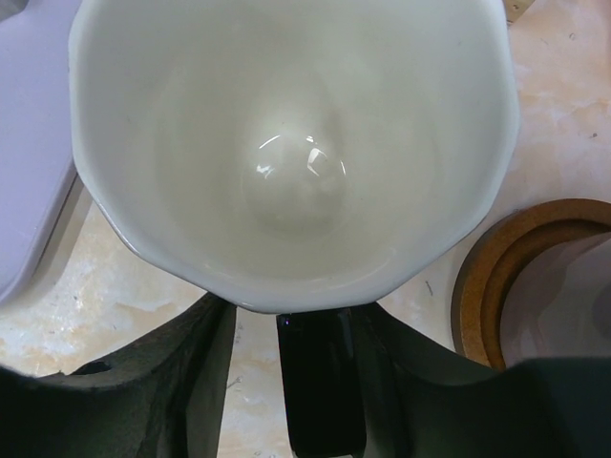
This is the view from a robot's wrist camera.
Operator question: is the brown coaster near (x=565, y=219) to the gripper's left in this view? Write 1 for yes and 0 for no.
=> 0
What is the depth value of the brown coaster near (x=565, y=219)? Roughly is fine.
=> 7 inches
